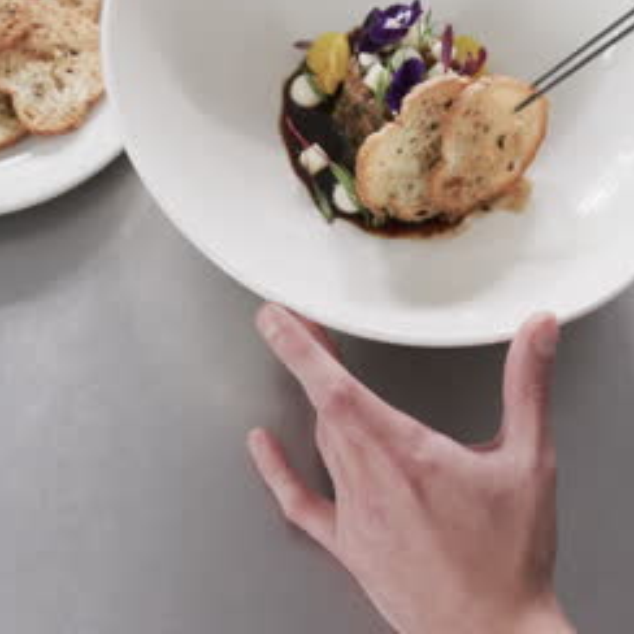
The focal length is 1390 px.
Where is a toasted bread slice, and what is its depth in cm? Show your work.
Position in the image: (409, 152)
Edges: (380, 214), (443, 76)
Apparent span = sqrt((443 - 380)^2 + (214 - 76)^2) = 152 px
Actual span ≈ 7.5 cm
Depth = focal length * actual span / apparent span = 1390 * 7.5 / 152 = 68.6 cm
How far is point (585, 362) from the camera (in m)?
0.75
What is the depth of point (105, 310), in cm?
74.2
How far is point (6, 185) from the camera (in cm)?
72.2
